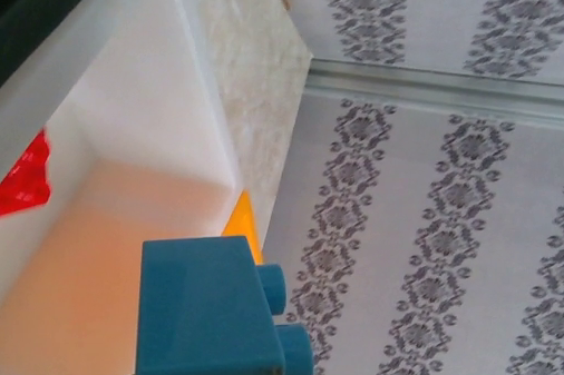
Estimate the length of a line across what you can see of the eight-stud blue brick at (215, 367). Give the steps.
Real size ≈ 2.8 cm
Edges: (136, 367), (312, 367)
Apparent size = 312 - 136 = 176 px
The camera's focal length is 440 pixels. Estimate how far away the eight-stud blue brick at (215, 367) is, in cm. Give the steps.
Depth = focal length × real size / apparent size = 440 × 2.8 / 176 = 7.0 cm
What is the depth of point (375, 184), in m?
0.564
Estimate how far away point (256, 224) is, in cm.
50.4
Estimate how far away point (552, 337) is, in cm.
48.6
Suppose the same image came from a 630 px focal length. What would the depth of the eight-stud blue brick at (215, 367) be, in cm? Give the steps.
Depth = focal length × real size / apparent size = 630 × 2.8 / 176 = 10.0 cm
